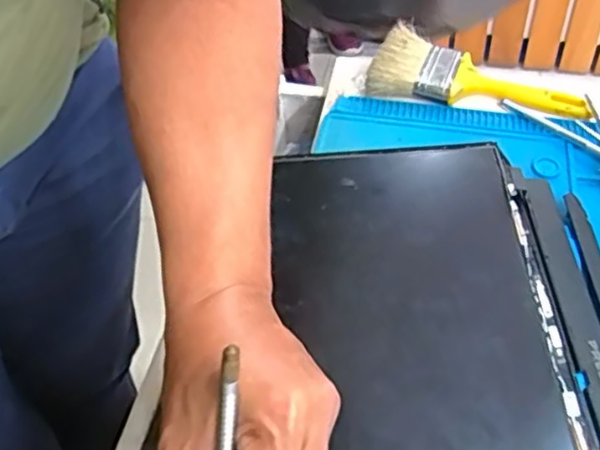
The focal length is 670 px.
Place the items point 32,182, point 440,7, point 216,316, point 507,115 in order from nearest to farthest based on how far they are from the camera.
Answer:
1. point 216,316
2. point 32,182
3. point 507,115
4. point 440,7

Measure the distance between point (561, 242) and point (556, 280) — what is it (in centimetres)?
3.9

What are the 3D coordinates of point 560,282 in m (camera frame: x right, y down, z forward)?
(0.192, 0.044, 0.479)

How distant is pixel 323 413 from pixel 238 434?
4.1 centimetres

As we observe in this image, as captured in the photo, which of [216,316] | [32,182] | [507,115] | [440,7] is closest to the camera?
[216,316]

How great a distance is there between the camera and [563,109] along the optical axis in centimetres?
60.8

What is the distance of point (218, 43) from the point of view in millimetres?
394

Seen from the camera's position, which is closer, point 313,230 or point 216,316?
point 216,316

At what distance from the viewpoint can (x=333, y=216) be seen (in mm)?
548

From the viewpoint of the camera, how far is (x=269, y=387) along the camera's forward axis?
343 millimetres

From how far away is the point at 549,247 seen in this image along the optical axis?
1.643 feet

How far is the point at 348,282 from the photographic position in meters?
0.501

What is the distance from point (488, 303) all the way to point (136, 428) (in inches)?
9.76

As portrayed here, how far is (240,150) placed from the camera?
40.7cm

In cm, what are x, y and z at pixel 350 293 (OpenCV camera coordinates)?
(3.8, 4.8, 49.5)

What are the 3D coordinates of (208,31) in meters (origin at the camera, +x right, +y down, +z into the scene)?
(-0.053, -0.114, 0.393)

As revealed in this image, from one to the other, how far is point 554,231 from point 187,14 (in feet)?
1.047

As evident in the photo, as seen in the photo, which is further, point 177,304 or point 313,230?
point 313,230

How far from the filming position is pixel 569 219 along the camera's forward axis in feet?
1.699

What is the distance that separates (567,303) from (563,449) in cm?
10.3

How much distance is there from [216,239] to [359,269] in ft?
0.497

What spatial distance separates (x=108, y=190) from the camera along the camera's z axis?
1.930 ft
